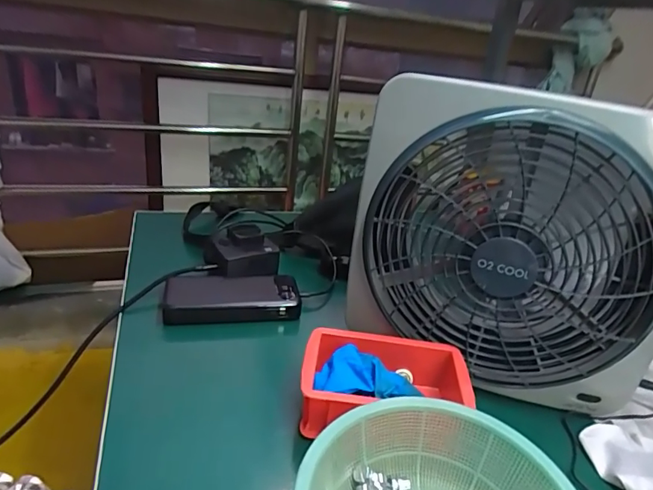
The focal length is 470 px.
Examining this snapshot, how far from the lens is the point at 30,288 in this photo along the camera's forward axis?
1703mm

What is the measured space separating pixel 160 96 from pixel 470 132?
5.122 ft

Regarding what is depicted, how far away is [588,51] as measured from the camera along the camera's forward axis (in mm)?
1811

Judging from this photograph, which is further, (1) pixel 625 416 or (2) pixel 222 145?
(2) pixel 222 145

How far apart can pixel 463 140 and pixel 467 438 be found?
252 mm

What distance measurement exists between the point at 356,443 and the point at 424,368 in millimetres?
138

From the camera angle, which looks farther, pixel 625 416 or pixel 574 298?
pixel 625 416

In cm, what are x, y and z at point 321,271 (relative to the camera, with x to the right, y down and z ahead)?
(-0.8, 4.0, 70.9)

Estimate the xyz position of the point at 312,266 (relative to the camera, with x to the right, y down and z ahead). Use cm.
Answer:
(-2.2, 3.4, 72.5)

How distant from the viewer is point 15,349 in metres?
1.71

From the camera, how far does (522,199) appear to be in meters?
0.40

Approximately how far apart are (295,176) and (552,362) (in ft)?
4.92

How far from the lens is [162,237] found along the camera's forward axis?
2.772 ft

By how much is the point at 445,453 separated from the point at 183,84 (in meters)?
1.62

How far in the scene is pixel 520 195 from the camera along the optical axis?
404mm

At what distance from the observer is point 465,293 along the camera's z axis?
44.4cm

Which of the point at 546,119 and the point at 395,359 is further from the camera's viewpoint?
the point at 395,359

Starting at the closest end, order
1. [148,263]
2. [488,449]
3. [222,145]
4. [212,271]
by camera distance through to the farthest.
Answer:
[488,449] < [212,271] < [148,263] < [222,145]

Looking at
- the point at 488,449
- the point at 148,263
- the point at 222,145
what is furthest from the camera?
the point at 222,145

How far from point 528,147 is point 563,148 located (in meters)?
0.03

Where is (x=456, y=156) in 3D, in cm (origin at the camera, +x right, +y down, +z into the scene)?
(11.7, -8.0, 41.8)

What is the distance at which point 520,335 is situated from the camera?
0.46 m

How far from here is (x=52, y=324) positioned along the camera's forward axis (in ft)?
5.67
